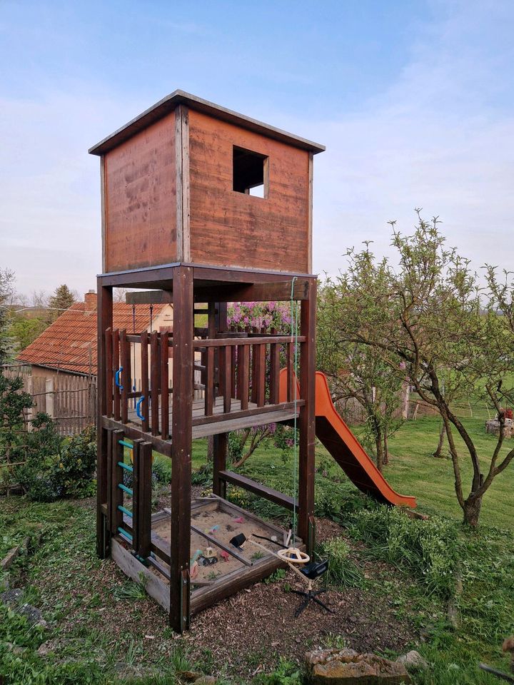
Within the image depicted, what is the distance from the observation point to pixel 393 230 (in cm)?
588

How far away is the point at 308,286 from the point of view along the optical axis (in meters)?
4.33

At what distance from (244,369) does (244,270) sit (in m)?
1.03

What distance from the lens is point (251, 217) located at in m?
4.42

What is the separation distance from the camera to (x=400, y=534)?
5.25 meters

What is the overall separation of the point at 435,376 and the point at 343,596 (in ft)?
10.7

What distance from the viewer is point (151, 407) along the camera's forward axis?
14.0 ft

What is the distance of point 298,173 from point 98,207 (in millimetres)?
2442

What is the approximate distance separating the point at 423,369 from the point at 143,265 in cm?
420

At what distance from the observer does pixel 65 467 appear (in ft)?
23.5

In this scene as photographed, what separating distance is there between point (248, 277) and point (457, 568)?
402cm

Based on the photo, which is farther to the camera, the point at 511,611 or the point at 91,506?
the point at 91,506

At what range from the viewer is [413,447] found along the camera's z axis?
11977mm

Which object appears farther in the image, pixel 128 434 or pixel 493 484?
pixel 493 484

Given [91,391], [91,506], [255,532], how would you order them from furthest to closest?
1. [91,391]
2. [91,506]
3. [255,532]

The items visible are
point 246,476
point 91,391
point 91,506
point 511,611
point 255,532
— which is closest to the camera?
point 511,611

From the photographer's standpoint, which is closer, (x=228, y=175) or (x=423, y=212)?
(x=228, y=175)

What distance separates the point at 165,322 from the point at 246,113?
37.2 feet

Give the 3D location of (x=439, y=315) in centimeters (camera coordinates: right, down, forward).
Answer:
(264, -39, 611)

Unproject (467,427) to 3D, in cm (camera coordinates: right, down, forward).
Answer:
(698, 282, 1398)

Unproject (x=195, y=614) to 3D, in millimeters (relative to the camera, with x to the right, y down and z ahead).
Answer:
(-580, 2586, 4012)

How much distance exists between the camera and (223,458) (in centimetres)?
653

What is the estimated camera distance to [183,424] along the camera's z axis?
3.80 m
